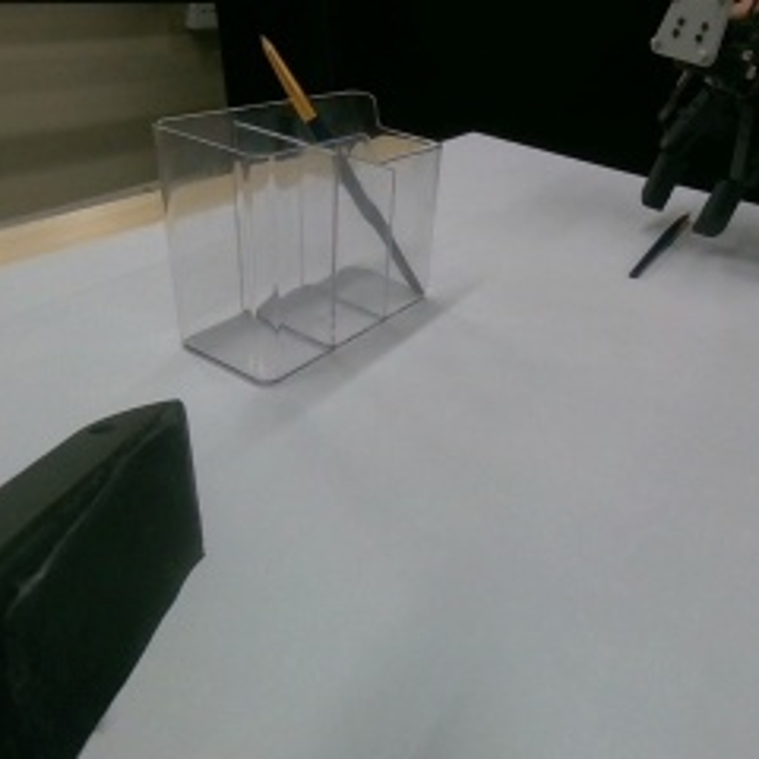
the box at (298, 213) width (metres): 0.129
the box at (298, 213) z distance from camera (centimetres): 27.4
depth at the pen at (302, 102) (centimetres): 32.3
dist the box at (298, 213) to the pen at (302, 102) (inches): 3.2
